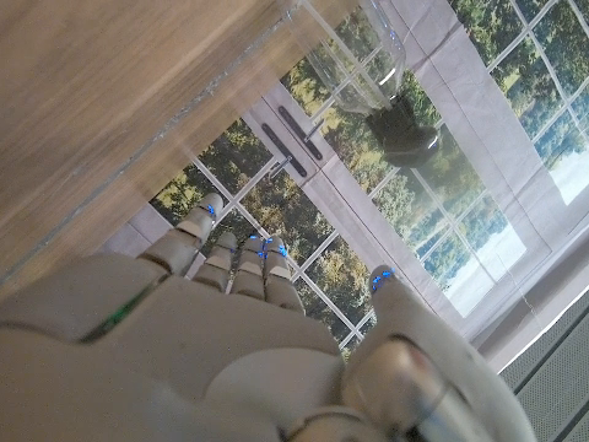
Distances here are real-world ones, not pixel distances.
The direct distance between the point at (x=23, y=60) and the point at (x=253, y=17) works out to 16.8 cm.
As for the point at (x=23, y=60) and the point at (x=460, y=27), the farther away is the point at (x=460, y=27).
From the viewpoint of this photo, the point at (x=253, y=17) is 22.5 cm away.
